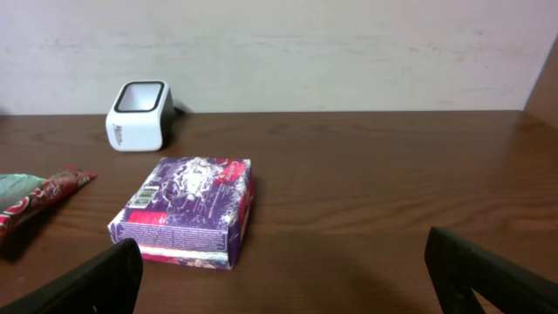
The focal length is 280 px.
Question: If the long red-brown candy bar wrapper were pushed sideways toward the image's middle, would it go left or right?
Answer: right

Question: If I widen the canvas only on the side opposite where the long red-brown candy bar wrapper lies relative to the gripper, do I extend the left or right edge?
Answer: right

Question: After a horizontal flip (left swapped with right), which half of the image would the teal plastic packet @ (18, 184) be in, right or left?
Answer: right

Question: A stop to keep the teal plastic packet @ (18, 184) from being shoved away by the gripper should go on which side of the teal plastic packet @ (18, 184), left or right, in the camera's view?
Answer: left

